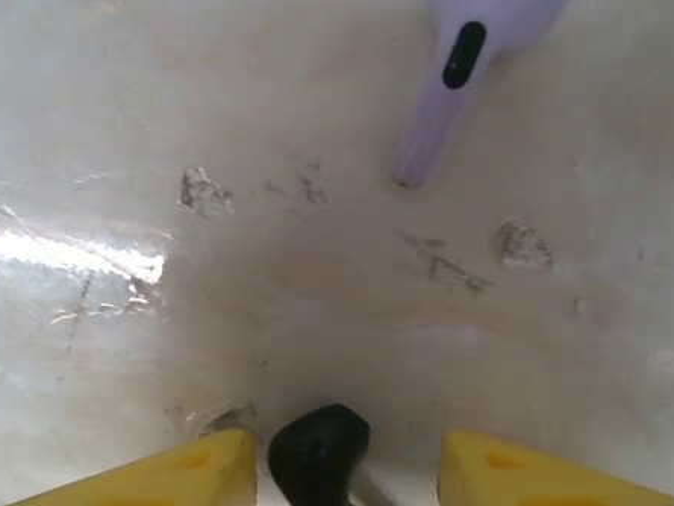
From where the picture was taken, point (605,284) is about 9.0 centimeters away.
The camera is separated from point (561,162) by 8.3 centimeters.
Point (536,273) appears at a camera distance of 8.9 centimeters.
The camera sees point (364,105) at a depth of 8.1 centimeters.
The estimated distance from point (536,273) to point (364,105) is 3.6 centimeters.
